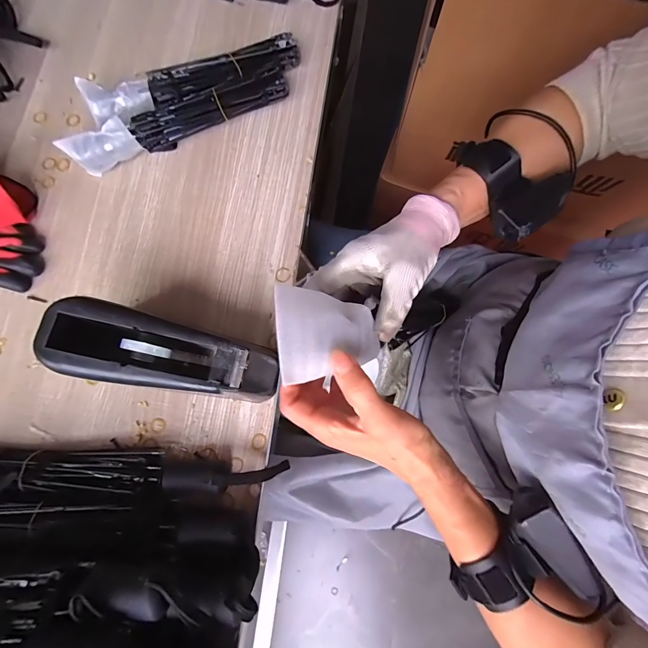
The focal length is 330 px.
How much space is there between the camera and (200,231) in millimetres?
417

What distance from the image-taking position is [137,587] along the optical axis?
0.248 m

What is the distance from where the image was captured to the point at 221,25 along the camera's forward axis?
0.473 m

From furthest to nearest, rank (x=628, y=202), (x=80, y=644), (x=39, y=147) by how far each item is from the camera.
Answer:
(x=628, y=202)
(x=39, y=147)
(x=80, y=644)

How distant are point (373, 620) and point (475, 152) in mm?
1143

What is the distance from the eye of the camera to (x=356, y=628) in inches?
35.54

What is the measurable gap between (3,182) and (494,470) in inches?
24.58

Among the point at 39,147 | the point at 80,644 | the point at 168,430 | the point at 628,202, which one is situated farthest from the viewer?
the point at 628,202

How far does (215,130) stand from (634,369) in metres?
0.495

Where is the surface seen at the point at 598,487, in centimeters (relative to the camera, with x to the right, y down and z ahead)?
(13.6, 8.1, 16.5)

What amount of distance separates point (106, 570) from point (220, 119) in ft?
1.584

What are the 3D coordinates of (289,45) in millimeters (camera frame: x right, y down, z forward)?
(-45, -365, 436)

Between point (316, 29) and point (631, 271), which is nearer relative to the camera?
point (631, 271)

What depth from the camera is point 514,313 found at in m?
0.327

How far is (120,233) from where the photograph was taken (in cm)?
41.5

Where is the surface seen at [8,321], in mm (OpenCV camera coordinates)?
(-375, -3, 394)

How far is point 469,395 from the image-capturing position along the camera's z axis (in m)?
0.319

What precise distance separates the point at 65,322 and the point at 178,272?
14.0 centimetres

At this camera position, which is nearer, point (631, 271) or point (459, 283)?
point (631, 271)

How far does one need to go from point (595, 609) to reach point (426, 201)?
31.5 cm

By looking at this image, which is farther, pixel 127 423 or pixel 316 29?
pixel 316 29

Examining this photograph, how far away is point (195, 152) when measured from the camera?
436mm

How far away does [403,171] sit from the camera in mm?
647
